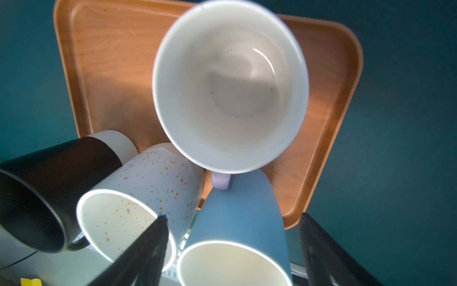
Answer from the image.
(1) Need the vertical delta between the gripper's pointing axis and the tray at pixel (x=110, y=34) in end-effector coordinates.
Solution: 0.098 m up
(2) How far ahead of the fingertips, in the direction they point, is the tray at pixel (x=110, y=34)?
Solution: 0.143 m
(3) Estimate how far the tray at pixel (x=110, y=34) sits to the left or right of the gripper tips.
Solution: 0.129 m to the left
